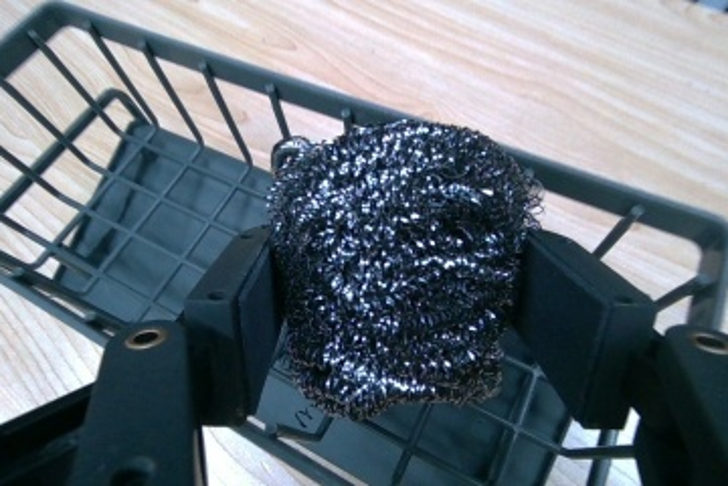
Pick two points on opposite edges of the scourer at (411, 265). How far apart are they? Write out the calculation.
Real size ≈ 4.6 cm
Edge pixels: (285, 283), (519, 250)
Size in the image = √((519 - 285)² + (283 - 250)²) = 236 px
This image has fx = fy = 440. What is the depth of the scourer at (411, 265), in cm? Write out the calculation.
Distance from the camera = focal length · real size / size in the image = 440 · 4.6 / 236 = 8.6 cm
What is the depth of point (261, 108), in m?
0.27
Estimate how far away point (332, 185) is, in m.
0.08
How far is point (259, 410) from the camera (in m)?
0.17
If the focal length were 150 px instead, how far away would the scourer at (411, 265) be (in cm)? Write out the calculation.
Distance from the camera = focal length · real size / size in the image = 150 · 4.6 / 236 = 2.9 cm
